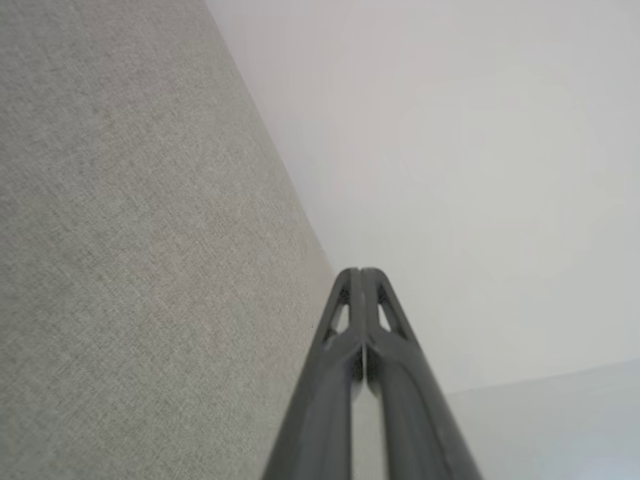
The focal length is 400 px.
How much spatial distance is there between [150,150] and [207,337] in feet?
0.355

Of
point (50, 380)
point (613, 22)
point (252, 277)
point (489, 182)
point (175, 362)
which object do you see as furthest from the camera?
point (489, 182)

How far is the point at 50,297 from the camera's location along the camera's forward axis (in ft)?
0.535

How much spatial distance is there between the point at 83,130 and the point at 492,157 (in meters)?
0.530

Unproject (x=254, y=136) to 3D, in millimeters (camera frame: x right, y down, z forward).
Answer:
(-57, -91, 350)

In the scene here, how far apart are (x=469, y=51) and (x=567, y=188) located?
261 mm

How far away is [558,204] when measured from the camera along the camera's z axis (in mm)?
588

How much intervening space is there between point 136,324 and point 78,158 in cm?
7.9

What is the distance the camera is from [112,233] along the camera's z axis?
0.192 m

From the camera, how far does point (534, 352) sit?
30.22 inches

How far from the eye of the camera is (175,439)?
0.652ft

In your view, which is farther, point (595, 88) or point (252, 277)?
point (595, 88)

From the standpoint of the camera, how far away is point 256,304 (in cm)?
27.8

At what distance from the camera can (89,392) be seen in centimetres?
16.8

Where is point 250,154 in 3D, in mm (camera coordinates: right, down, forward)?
(-57, -71, 334)

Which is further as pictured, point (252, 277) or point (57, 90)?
point (252, 277)

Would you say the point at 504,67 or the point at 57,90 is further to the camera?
the point at 504,67

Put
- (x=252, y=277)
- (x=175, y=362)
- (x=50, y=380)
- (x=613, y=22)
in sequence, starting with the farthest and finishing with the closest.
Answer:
1. (x=613, y=22)
2. (x=252, y=277)
3. (x=175, y=362)
4. (x=50, y=380)

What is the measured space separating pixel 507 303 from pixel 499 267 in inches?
3.38

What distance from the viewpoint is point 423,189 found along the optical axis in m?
0.619

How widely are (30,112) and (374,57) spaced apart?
0.450 meters

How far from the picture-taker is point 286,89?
22.66 inches

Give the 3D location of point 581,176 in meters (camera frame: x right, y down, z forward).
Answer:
(0.394, -0.095, 0.556)
